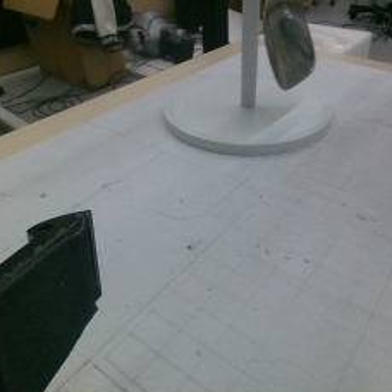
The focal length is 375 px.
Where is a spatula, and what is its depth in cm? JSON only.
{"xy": [288, 43], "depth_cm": 38.0}
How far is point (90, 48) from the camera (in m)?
2.006
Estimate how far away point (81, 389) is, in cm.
20.3
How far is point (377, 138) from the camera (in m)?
0.429
